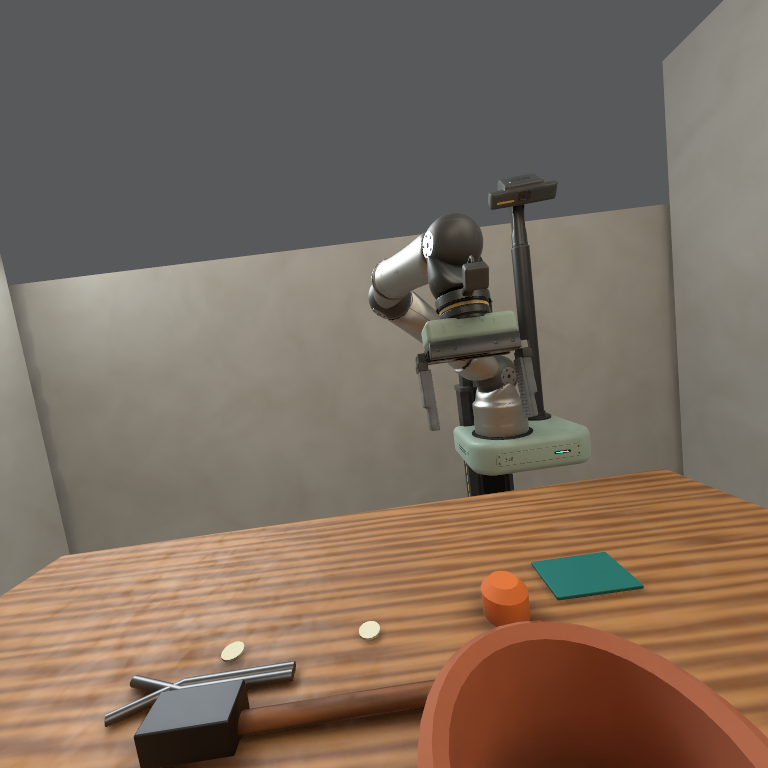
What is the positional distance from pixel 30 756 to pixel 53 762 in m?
0.034

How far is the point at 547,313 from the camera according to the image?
219.3 centimetres

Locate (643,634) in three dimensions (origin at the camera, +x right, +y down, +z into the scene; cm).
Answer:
(30.2, 29.2, 39.9)

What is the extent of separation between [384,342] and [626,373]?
1.602m

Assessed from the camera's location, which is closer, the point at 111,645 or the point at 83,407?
the point at 111,645

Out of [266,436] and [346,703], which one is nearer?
[346,703]

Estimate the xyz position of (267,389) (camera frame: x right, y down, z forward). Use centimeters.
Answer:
(-73.7, 3.5, 216.7)

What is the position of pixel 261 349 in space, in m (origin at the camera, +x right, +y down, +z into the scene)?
(-0.766, -0.216, 2.144)

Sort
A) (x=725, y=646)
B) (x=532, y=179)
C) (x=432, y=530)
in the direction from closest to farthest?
(x=725, y=646)
(x=432, y=530)
(x=532, y=179)

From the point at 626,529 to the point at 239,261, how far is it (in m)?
2.222

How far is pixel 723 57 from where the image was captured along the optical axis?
1716 millimetres

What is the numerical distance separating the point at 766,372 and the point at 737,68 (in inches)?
58.59

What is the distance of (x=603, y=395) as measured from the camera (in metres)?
2.256

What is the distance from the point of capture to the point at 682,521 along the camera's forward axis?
0.604 metres

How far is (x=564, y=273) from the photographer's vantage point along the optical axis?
85.61 inches

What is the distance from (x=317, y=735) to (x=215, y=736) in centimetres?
9.6

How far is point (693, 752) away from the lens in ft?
0.690

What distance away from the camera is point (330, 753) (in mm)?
321

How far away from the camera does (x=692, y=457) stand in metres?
2.191

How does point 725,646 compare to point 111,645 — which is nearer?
point 725,646

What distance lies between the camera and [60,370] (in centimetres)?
210.8

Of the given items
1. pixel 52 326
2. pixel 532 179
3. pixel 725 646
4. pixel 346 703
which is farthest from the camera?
pixel 52 326

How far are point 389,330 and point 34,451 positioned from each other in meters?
2.235
